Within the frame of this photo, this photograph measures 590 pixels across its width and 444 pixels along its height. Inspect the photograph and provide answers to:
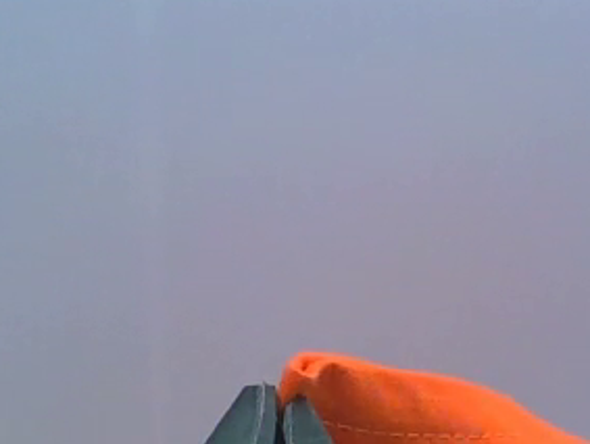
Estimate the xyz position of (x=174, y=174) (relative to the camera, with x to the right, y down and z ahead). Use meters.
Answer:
(-0.078, -0.030, 0.536)

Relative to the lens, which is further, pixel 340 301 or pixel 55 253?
pixel 340 301

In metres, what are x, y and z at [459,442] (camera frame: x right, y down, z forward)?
(0.031, 0.042, 0.152)

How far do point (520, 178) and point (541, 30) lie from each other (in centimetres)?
10.5

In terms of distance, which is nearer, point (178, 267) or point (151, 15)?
point (151, 15)

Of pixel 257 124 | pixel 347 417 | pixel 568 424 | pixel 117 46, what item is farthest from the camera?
pixel 568 424

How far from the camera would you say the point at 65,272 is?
0.532 metres

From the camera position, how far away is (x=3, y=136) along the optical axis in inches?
19.55

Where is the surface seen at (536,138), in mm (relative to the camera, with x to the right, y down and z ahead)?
(177, -60, 611)

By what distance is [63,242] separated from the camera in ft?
1.726

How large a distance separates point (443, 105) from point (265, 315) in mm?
192

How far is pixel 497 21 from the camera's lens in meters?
0.572

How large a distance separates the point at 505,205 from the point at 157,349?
279mm

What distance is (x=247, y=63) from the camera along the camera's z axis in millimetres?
529

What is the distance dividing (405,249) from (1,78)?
0.980 ft

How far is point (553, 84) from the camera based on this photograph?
60.1 centimetres

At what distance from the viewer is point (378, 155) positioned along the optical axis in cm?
57.5

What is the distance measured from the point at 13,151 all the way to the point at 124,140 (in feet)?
0.220

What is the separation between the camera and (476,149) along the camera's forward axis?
597 mm

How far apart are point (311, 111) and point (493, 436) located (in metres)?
0.414

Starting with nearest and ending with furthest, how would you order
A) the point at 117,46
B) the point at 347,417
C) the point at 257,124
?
the point at 347,417 → the point at 117,46 → the point at 257,124

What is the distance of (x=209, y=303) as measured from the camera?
57.0 cm

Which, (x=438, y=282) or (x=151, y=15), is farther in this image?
(x=438, y=282)
